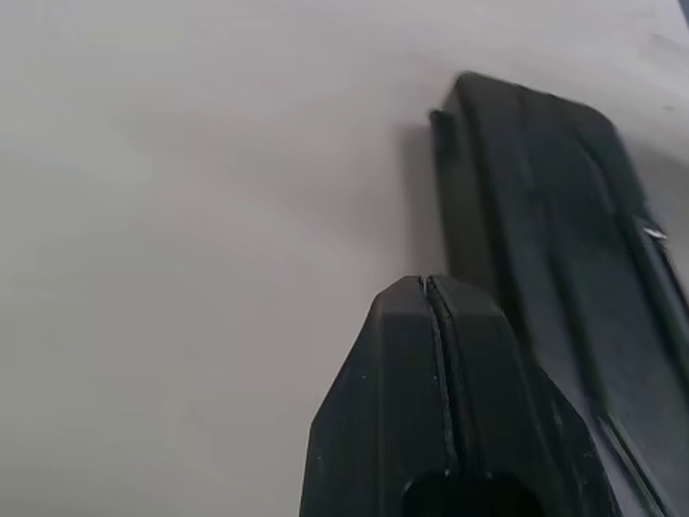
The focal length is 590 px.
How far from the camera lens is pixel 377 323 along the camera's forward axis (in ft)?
0.24

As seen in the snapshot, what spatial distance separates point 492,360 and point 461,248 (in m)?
0.14

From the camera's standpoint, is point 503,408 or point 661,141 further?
point 661,141

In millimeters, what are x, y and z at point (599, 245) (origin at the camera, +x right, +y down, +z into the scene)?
(88, -5, 197)

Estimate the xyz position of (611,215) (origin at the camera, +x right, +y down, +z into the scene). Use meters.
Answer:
(0.098, -0.016, 0.210)

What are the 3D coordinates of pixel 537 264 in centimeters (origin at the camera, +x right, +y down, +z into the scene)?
(6.1, 0.2, 18.2)

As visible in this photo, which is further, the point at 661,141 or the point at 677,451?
the point at 661,141

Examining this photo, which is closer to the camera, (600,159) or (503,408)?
(503,408)

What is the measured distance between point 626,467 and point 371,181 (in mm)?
127

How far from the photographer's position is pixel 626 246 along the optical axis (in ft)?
0.66

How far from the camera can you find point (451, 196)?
216 mm

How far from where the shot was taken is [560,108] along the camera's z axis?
0.813 ft

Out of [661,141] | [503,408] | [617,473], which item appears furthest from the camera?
[661,141]

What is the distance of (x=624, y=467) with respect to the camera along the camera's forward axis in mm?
146

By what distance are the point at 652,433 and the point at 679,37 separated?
1.319 feet

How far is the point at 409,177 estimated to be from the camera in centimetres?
22.9

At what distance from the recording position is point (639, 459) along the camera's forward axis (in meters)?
0.15

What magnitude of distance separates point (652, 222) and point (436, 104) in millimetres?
107

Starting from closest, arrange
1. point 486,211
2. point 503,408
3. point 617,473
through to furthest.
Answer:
point 503,408
point 617,473
point 486,211

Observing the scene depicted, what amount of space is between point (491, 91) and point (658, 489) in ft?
0.53

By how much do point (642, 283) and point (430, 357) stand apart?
0.15 metres

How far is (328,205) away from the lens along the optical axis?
0.21 metres

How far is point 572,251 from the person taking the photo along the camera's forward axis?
0.19 meters
